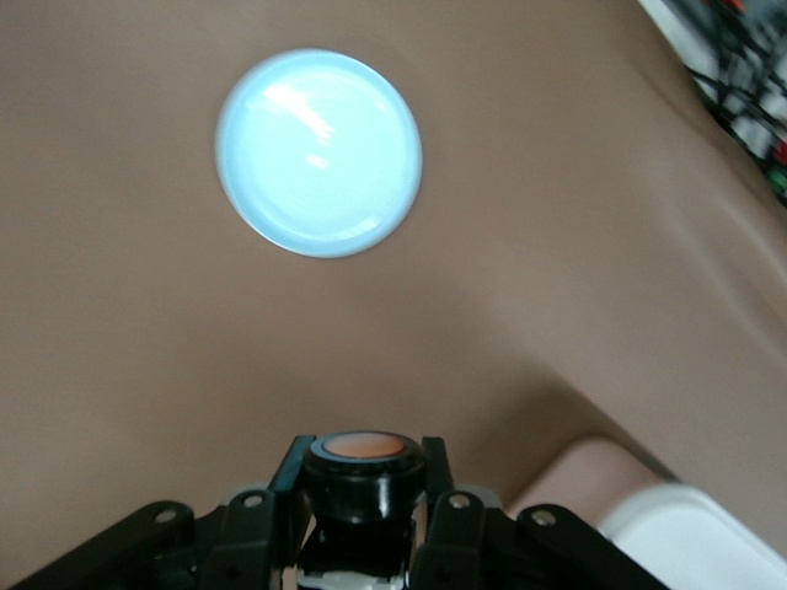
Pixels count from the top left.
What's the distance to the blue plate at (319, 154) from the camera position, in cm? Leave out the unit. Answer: 45.9
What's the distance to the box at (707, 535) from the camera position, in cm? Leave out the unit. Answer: 42.3
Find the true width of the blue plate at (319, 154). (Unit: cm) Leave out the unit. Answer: 19.3
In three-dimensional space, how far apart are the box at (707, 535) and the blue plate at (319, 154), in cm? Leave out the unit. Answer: 50.0
